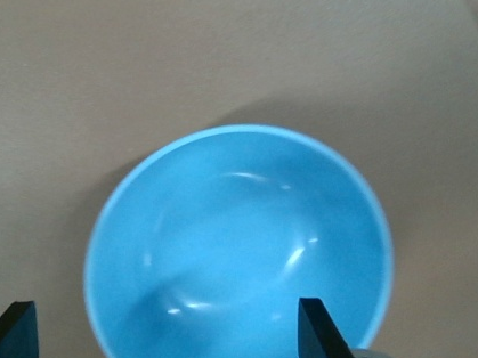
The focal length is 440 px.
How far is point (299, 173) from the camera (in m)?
0.213
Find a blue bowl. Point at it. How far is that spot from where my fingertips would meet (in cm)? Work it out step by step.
Where the fingertips would meet: at (169, 308), depth ≈ 16.4 cm
Blue bowl: at (240, 268), depth ≈ 23.2 cm
Forward = object depth - fingertip depth = 23.2 - 16.4 = 6.8 cm
Right of the fingertips ≈ 3.3 cm
Down from the fingertips ≈ 0.4 cm
Total distance = √(forward² + right² + down²) = √(6.8² + 3.3² + 0.4²) = 7.6 cm
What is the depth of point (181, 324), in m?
0.222
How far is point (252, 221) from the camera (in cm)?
22.9
